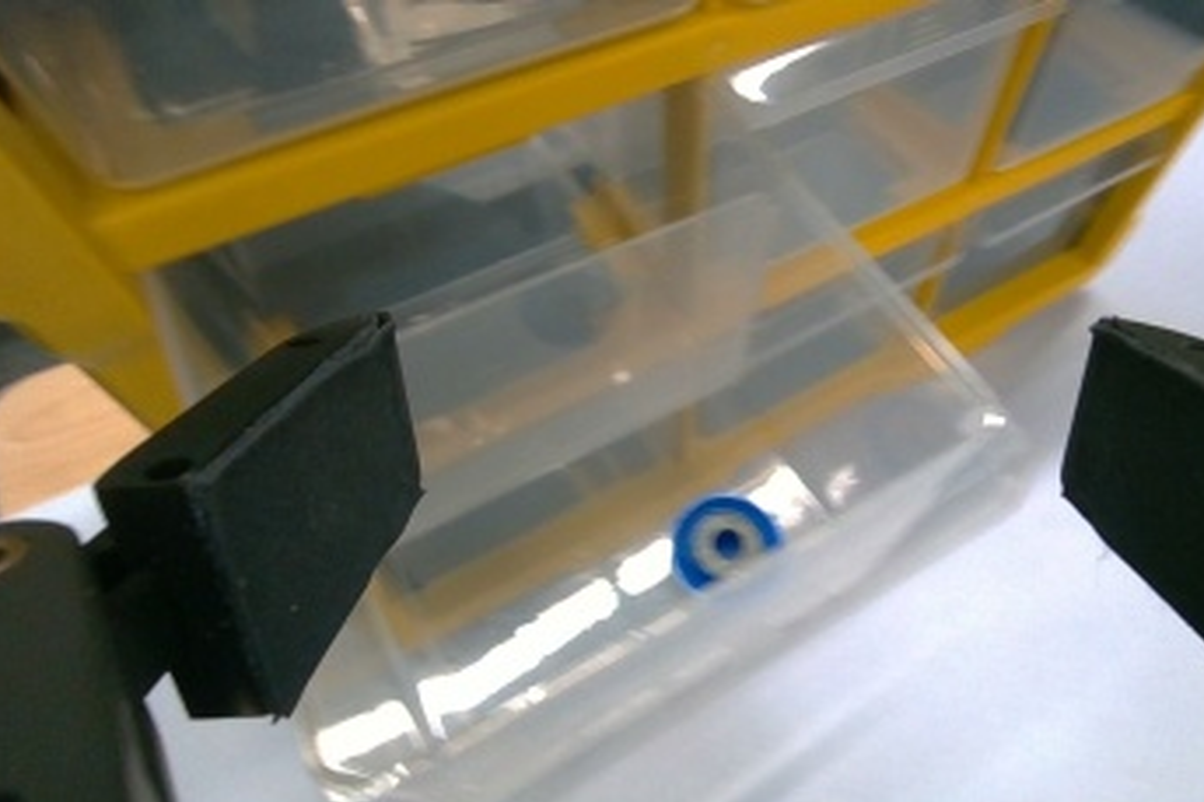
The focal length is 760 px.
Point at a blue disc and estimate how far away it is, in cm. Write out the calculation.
Position in the image: (729, 534)
Edge pixels: (674, 561), (762, 510)
Apparent span = √((762 − 674)² + (561 − 510)²) = 102 px
Physical span ≈ 2.6 cm
Depth = focal length × physical span / apparent span = 760 × 2.6 / 102 = 19.4 cm
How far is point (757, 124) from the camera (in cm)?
18.6
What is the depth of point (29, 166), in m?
0.109
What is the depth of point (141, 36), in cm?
11.2
